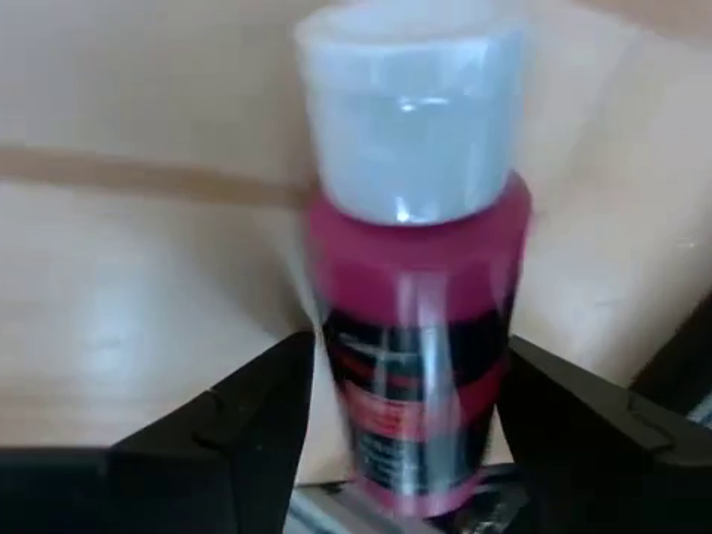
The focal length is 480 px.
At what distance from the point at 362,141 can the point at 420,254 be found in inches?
0.72

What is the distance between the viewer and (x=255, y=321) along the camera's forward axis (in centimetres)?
10.3

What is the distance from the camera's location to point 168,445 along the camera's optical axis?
58 mm

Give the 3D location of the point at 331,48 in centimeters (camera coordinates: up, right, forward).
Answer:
(3.0, -0.3, 6.5)

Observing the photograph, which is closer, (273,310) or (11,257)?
(11,257)

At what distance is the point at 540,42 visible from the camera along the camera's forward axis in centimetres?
7.9

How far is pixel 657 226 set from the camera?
11.5 cm

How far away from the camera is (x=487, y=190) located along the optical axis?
7.6 centimetres

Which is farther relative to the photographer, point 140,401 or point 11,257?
point 140,401

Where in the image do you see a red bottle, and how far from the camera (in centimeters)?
[419,297], 7.2 centimeters

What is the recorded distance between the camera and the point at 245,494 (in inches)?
2.54

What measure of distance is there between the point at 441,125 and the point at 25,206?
0.213 ft

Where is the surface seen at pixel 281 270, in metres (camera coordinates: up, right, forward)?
(-0.001, -0.015, 0.096)

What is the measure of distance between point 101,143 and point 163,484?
5.2 centimetres

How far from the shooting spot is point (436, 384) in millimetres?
80

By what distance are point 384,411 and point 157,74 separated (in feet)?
0.211

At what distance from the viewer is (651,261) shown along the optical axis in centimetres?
12.3
